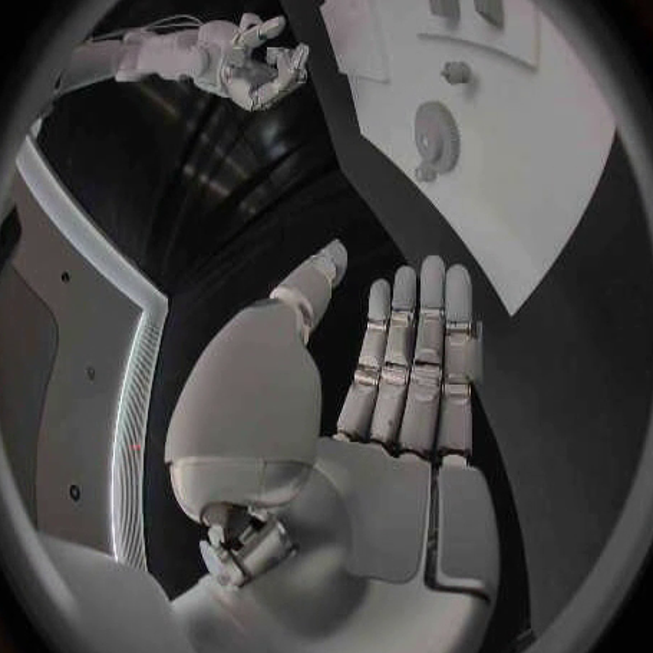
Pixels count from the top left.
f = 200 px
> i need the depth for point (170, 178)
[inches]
35.1 in.
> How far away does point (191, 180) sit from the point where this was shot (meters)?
0.946 m.
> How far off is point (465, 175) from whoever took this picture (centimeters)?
12.6 cm.
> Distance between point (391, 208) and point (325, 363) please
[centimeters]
43.1 cm.
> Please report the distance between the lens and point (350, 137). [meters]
0.344 m.
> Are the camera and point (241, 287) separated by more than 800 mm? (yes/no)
Yes.
